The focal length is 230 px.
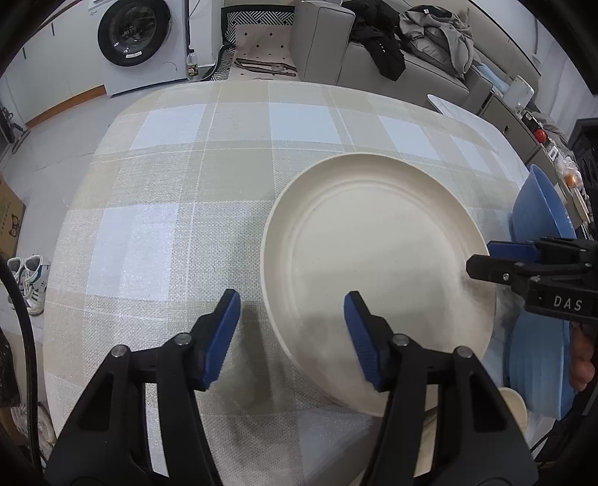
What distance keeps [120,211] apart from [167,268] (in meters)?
0.084

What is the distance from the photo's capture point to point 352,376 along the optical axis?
0.134 m

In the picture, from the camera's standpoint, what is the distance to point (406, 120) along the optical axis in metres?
0.313

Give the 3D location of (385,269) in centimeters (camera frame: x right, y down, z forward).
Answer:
(8.3, 2.7, 18.1)

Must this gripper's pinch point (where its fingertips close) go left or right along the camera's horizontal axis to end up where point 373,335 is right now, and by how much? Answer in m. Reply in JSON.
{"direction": "right", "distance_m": 0.033}

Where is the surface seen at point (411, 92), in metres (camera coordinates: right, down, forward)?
(0.917, -1.077, 1.263)

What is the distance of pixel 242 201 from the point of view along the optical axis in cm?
19.4

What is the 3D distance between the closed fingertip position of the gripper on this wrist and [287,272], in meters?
0.039

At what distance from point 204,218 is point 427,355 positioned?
0.589ft

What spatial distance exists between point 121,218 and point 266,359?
0.576 feet

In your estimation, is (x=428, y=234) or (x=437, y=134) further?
(x=437, y=134)

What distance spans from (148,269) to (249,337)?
3.72 inches

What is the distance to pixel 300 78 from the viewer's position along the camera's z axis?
4.398 ft

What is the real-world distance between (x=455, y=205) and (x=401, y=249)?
0.346 ft

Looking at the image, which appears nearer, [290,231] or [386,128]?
[290,231]

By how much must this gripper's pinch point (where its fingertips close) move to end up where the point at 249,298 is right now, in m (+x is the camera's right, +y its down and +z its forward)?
(-0.027, 0.009, 0.027)

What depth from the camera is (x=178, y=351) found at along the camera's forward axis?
68 mm

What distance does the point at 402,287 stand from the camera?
0.175 meters

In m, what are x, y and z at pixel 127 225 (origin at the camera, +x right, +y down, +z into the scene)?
(-0.145, -0.011, 0.169)

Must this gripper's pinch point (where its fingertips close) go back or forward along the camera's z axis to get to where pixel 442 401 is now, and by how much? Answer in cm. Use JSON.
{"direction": "back", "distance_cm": 8.0}

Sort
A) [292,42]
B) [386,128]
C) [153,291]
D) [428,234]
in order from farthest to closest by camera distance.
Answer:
[292,42]
[386,128]
[428,234]
[153,291]

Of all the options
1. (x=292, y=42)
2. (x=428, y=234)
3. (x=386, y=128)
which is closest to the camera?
(x=428, y=234)

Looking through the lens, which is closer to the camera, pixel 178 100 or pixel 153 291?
pixel 153 291

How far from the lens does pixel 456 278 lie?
0.186 metres

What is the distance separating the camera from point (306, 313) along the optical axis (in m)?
0.156

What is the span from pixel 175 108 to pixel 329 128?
0.700ft

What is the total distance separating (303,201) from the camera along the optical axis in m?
0.194
